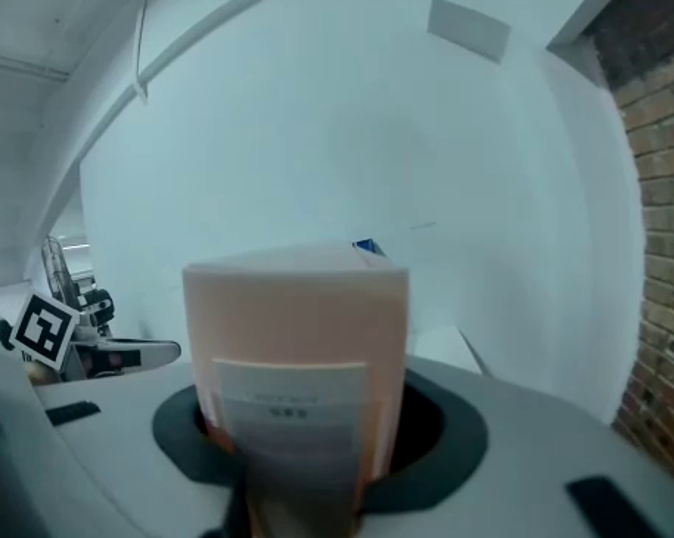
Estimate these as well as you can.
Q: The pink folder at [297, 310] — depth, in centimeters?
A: About 5.2 centimeters
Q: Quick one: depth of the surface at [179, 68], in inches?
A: About 24.3 inches
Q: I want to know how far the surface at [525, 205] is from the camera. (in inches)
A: About 19.6 inches
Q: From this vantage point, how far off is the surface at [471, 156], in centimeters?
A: About 50.5 centimeters
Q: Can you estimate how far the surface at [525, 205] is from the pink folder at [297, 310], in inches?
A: About 28.0 inches
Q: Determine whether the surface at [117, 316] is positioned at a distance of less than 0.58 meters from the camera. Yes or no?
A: No
